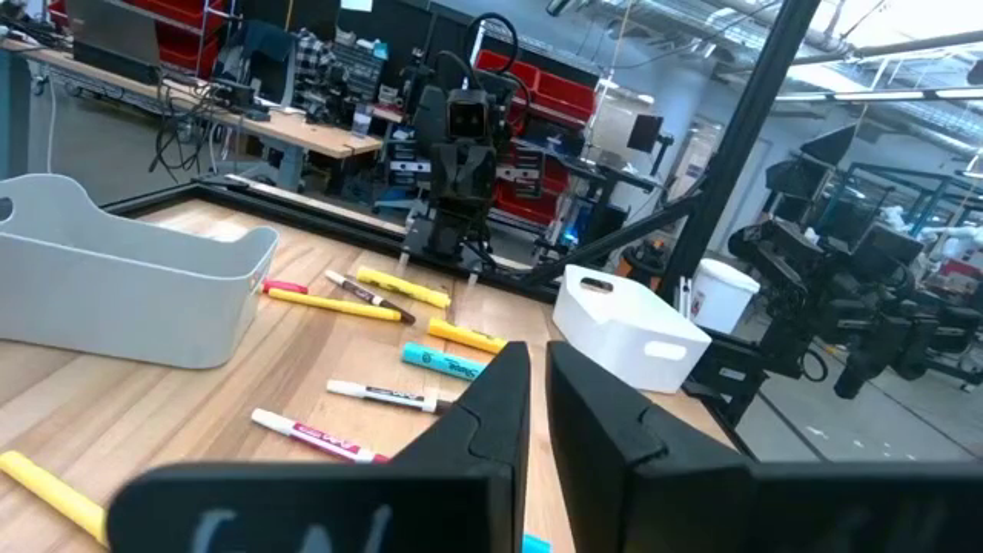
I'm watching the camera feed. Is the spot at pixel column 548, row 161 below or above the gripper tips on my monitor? Above
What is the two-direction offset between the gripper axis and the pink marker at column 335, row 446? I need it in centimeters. Left by 12.1cm; down by 16.8cm
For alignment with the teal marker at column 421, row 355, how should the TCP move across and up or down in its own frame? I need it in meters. Left by 0.084m; down by 0.179m
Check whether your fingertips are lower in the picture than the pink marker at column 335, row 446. No
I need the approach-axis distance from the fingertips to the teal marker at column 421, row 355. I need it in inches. 13.2in
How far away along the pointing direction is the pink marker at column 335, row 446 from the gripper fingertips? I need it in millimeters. 186mm
